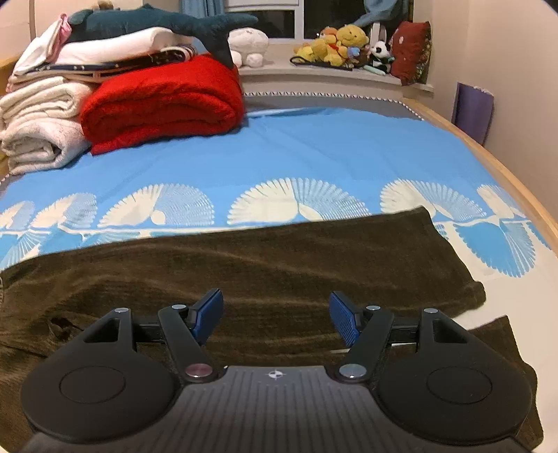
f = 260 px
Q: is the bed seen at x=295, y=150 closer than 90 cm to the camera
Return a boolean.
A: true
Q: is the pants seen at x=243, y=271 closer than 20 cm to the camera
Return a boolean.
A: false
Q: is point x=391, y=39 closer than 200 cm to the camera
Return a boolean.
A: true
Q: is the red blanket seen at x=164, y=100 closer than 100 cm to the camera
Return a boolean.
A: true
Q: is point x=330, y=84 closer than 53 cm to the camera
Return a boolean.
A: false
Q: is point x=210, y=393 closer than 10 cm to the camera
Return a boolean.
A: true
